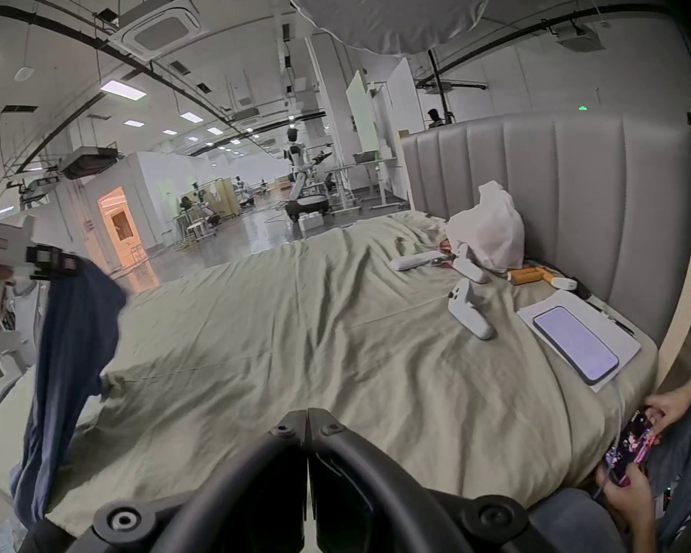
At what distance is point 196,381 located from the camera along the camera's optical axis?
0.403m

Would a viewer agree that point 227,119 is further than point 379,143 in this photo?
Yes

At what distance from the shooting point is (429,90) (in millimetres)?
7232

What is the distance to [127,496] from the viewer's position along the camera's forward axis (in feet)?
0.581

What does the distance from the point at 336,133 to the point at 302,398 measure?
5.846 meters

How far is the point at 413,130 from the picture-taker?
8.605ft

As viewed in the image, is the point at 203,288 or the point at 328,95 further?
the point at 328,95

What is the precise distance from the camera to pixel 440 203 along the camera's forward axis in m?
0.937

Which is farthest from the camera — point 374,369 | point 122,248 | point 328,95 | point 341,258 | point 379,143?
point 122,248

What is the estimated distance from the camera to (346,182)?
17.168 feet

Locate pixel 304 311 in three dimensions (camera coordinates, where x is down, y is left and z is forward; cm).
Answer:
(7.7, 9.0, 56.9)

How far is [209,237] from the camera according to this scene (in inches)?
207.72

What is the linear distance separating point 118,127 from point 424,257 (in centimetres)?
867.1

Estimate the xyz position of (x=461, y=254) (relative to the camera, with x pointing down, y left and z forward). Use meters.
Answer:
(-0.055, -0.280, 0.595)

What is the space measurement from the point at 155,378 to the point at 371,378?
0.440 metres

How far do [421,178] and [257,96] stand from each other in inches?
298.96

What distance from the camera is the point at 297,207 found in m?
4.019

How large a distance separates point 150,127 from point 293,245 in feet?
26.020

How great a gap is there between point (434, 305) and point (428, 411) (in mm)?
245

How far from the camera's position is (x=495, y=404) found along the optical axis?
0.269 meters

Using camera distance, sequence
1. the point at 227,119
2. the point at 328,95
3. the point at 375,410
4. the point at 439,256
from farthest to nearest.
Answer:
the point at 227,119
the point at 328,95
the point at 439,256
the point at 375,410

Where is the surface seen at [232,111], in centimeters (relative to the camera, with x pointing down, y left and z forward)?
(-488.4, 309.2, 618.3)

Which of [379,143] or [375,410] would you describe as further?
[379,143]
